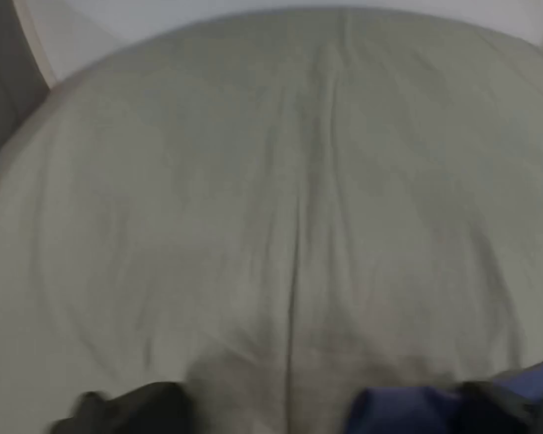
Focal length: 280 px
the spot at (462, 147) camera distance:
137 millimetres.
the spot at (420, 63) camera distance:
228 millimetres.
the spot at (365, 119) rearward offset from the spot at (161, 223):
32 millimetres.
